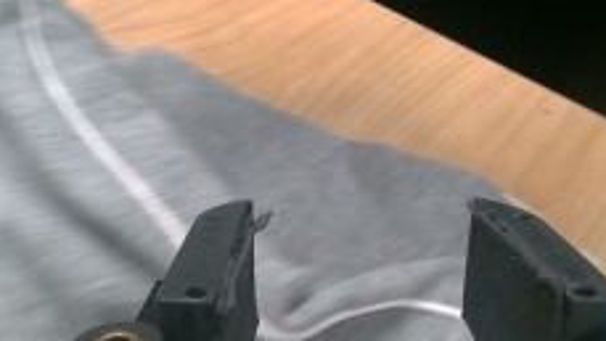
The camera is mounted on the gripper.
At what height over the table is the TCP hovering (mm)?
87
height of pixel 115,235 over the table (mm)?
33
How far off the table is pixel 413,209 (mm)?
18
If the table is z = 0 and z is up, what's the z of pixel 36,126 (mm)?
37
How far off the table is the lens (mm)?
170
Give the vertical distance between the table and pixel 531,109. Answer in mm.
0
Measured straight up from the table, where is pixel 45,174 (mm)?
35
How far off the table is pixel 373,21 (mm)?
0
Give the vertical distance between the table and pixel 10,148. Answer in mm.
34
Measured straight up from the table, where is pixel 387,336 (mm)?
18
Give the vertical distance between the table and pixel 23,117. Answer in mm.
37
